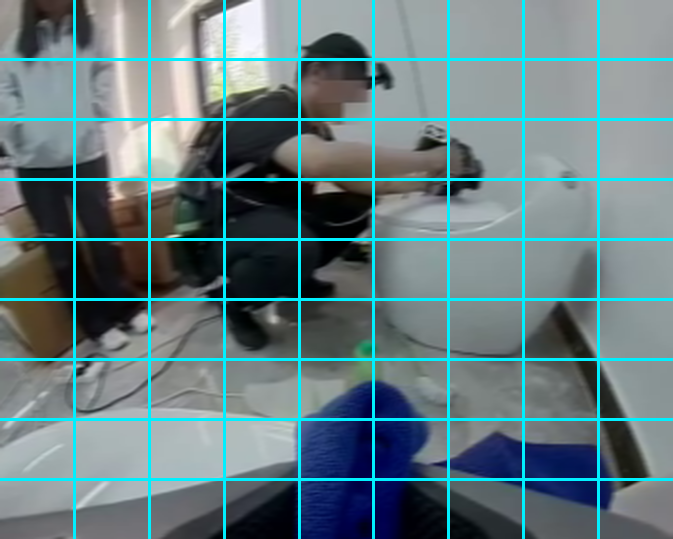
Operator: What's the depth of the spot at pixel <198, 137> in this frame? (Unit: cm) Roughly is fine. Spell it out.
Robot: ninety-five centimetres
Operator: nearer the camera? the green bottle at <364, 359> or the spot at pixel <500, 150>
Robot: the green bottle at <364, 359>
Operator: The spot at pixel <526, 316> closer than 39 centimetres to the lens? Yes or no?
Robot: no
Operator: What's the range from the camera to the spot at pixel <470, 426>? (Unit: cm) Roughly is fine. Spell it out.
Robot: sixty centimetres
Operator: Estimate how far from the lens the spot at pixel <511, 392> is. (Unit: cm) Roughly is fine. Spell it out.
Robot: sixty-eight centimetres
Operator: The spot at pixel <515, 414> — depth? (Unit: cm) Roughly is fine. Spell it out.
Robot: sixty-one centimetres
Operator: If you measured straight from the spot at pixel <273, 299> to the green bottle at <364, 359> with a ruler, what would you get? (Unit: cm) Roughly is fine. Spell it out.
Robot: thirty-two centimetres
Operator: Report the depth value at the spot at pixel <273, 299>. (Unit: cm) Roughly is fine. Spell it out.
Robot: seventy-eight centimetres
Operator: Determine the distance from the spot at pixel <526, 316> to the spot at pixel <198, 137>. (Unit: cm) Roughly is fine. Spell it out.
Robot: one hundred twenty-four centimetres
